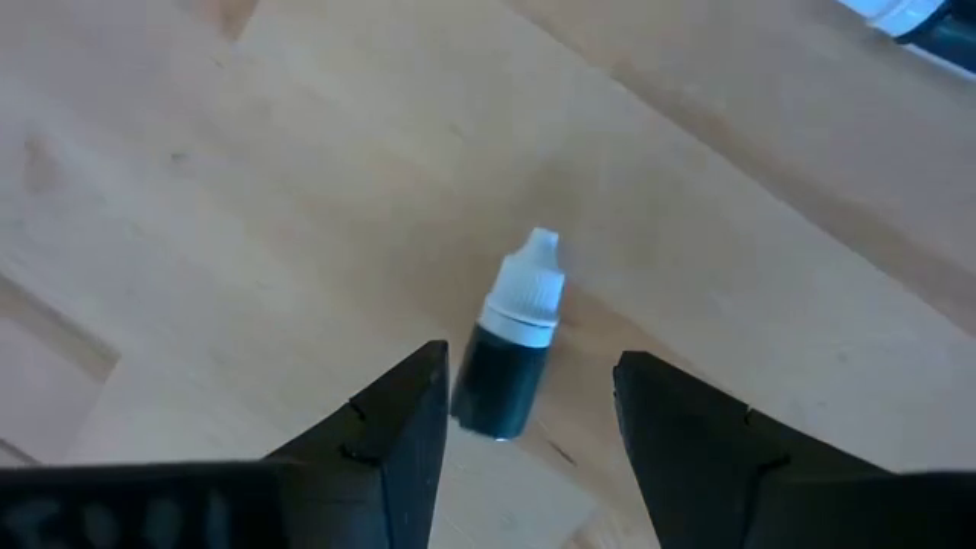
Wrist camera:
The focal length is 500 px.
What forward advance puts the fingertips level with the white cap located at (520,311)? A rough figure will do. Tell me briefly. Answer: Close to 7 mm.
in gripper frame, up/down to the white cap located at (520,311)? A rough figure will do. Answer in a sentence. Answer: You need 10 mm up.
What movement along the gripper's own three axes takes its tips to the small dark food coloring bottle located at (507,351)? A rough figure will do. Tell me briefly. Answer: Approximately 7 mm left, 2 mm up and 4 mm forward.
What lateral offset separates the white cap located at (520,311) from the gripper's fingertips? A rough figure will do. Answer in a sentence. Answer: It comes to 4 mm left.
